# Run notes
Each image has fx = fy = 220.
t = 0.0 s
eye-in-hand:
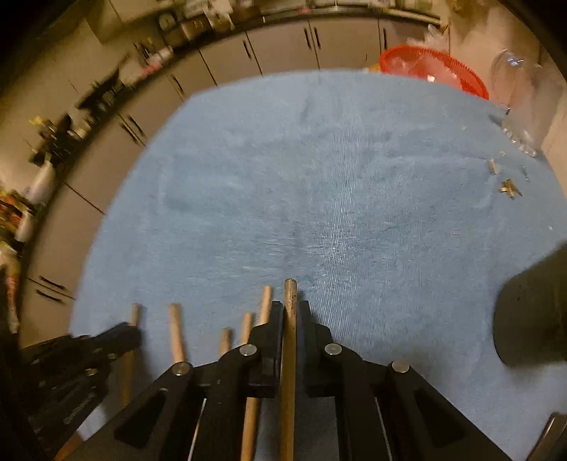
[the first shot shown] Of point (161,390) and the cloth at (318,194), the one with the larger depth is the cloth at (318,194).
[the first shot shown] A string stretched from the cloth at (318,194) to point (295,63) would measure 1292mm.
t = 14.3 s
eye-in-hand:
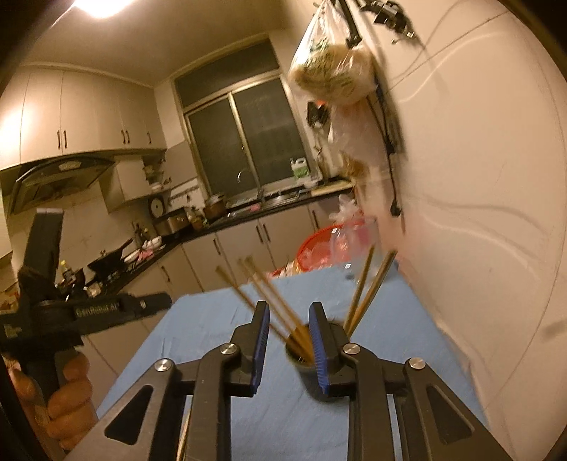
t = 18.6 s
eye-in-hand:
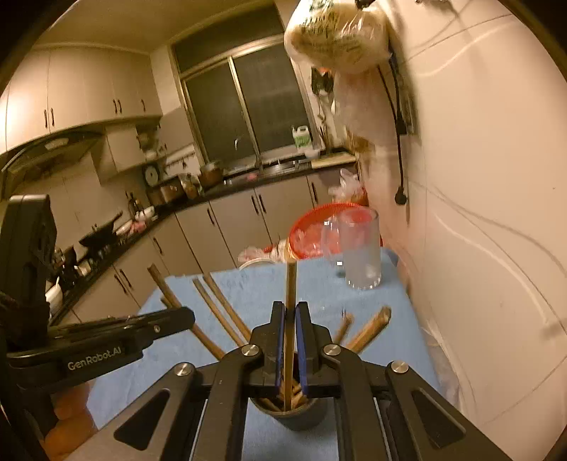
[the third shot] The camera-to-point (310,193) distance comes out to 1398mm.
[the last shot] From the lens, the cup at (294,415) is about 171mm away.
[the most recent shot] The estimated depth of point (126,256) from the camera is 1066mm.
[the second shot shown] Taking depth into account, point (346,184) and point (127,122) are 1927mm apart.
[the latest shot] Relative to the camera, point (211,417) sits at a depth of 47mm.
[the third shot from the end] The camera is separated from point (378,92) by 220mm.
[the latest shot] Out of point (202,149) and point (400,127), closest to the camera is point (400,127).
